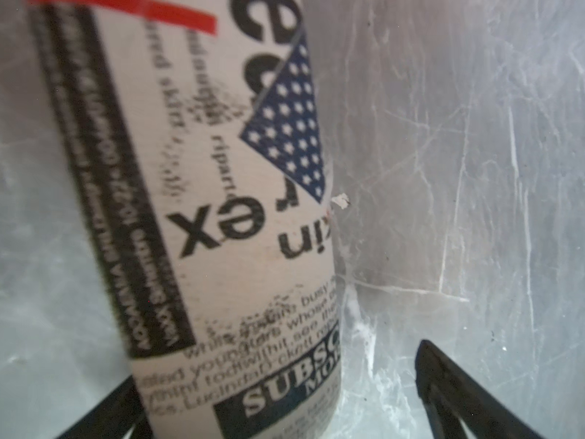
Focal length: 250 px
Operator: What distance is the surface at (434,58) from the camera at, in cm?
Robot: About 9.7 centimetres.
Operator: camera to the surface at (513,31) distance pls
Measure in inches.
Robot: About 4.1 inches.
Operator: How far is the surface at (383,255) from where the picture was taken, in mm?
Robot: About 110 millimetres.
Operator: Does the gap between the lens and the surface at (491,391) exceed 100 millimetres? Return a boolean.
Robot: True
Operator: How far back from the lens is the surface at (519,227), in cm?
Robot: About 12.5 centimetres.
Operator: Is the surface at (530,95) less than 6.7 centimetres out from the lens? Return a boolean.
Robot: False
